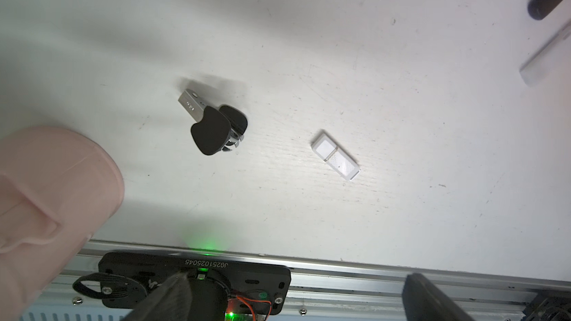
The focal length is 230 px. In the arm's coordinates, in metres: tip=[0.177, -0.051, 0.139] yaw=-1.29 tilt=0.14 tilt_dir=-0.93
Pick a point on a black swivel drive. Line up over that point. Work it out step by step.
Black swivel drive: at (215, 127)
Where the gripper would land: (280, 152)
Gap right in the picture ≈ -0.047 m
Gap up in the picture ≈ 0.036 m
Picture right, in the arm's axes = (cos(yaw), sin(yaw)) = (cos(-1.29), sin(-1.29)) = (0.277, -0.961)
Picture up, in the arm's axes = (-sin(yaw), cos(yaw)) = (0.961, 0.277)
Move = gap right · picture right + gap up · picture up = -0.047 · (0.277, -0.961) + 0.036 · (0.961, 0.277) = (0.022, 0.055) m
Goal = tip + move = (0.177, -0.051) + (0.022, 0.055) = (0.199, 0.004) m
Length of the move = √(0.022² + 0.055²) = 0.059 m
Already lined up (within 0.02 m)? 0.059 ≥ 0.02, so no
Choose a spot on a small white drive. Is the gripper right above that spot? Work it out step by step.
Small white drive: at (334, 155)
Where the gripper would land: (280, 152)
Gap right in the picture ≈ 0.050 m
Gap up in the picture ≈ -0.003 m
Picture right, in the arm's axes = (cos(yaw), sin(yaw)) = (cos(-1.29), sin(-1.29)) = (0.277, -0.961)
Picture up, in the arm's axes = (-sin(yaw), cos(yaw)) = (0.961, 0.277)
Move = gap right · picture right + gap up · picture up = 0.050 · (0.277, -0.961) + (-0.003) · (0.961, 0.277) = (0.011, -0.049) m
Goal = tip + move = (0.177, -0.051) + (0.011, -0.049) = (0.188, -0.100) m
Length of the move = √(0.011² + (-0.049)²) = 0.050 m
Lined up (within 0.02 m)? 0.050 ≥ 0.02, so no
